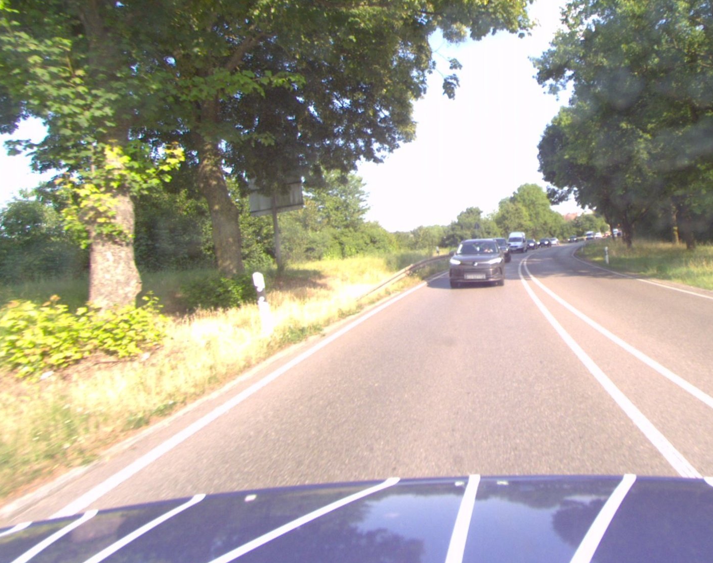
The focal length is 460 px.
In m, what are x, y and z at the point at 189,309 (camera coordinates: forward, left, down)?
(10.92, 3.27, 0.54)

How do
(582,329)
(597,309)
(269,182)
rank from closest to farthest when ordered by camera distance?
(582,329) < (597,309) < (269,182)

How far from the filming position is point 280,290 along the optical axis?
14575 mm

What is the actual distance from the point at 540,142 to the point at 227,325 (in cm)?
3650

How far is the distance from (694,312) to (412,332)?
5873 millimetres

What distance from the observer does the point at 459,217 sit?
250ft

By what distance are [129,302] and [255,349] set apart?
171 centimetres

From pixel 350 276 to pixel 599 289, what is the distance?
9548mm

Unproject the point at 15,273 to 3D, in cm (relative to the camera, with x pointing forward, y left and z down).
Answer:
(2003, 1151, -42)

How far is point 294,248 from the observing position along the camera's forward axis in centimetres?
3460

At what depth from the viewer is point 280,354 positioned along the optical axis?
24.1 ft

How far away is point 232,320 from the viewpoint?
9658 mm

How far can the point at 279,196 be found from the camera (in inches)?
669

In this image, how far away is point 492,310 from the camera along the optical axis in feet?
34.4

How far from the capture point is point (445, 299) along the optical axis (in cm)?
1323

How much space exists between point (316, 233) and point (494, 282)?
23.3 meters

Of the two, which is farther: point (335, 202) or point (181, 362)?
point (335, 202)

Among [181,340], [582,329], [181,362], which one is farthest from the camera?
[181,340]

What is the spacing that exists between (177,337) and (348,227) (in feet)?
108

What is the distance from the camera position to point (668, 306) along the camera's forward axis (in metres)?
9.12

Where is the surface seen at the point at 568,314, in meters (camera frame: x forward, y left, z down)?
(9.17, -4.56, 0.74)

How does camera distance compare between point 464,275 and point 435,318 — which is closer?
point 435,318

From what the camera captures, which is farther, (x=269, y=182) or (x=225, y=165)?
(x=269, y=182)
